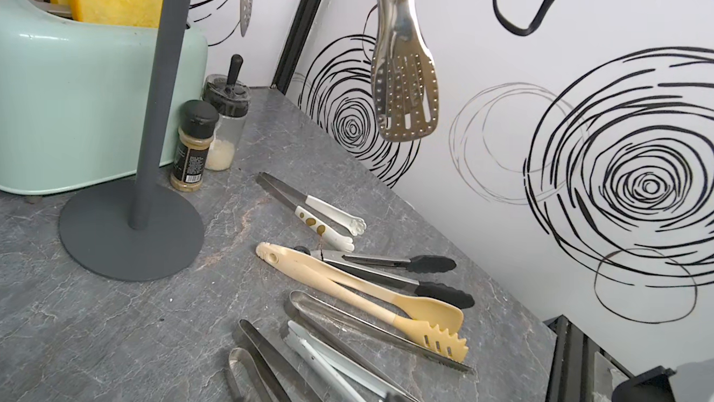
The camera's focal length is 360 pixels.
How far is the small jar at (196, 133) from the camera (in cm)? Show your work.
True span ≈ 11.1 cm
Endpoints: (186, 191), (202, 100)
Span in pixels = √((202 − 186)² + (191 − 100)²) = 92 px
Distance from the camera = focal length × true span / span in pixels = 360 × 11.1 / 92 = 43.4 cm
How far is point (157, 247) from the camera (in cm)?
38.2
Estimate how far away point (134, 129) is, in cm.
38.5
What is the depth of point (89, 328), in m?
0.30
